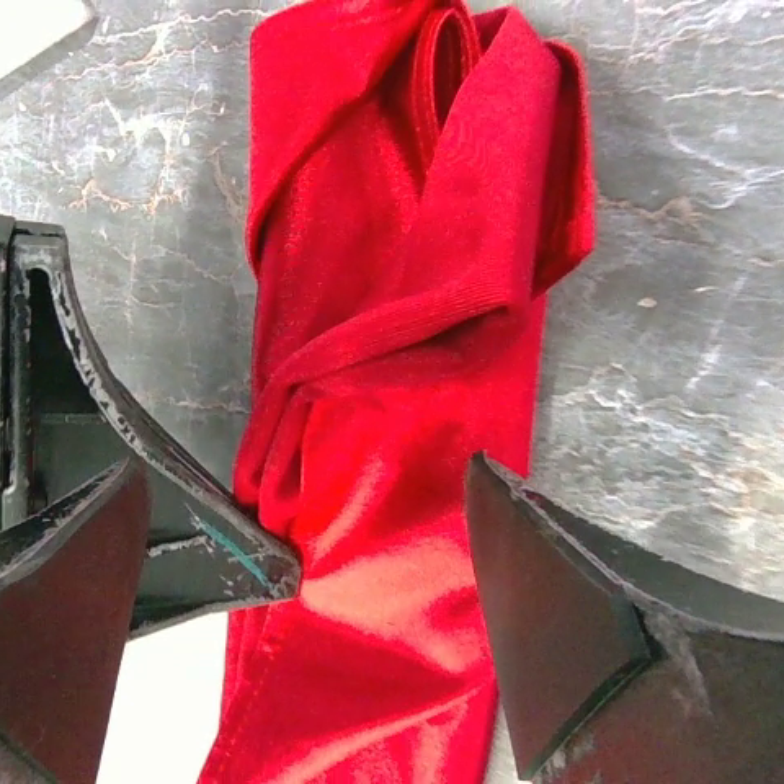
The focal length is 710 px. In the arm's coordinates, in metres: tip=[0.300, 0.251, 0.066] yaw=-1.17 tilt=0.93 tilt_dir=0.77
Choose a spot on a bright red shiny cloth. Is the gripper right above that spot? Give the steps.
Bright red shiny cloth: at (366, 415)
Spot straight below the gripper: (364, 456)
Gap right in the image ~ 0.002 m
Gap up in the image ~ 0.011 m
Image right, in the arm's axes = (cos(yaw), sin(yaw)) = (cos(-1.17), sin(-1.17)) = (0.390, -0.921)
Image up, in the arm's axes = (-sin(yaw), cos(yaw)) = (0.921, 0.390)
Move = gap right * image right + gap up * image up = 0.002 * (0.390, -0.921) + 0.011 * (0.921, 0.390) = (0.011, 0.002) m
Goal = tip + move = (0.300, 0.251) + (0.011, 0.002) = (0.311, 0.253) m
Distance to move = sqrt(0.011**2 + 0.002**2) = 0.011 m
Lined up (within 0.02 m)? 0.011 < 0.02, so yes
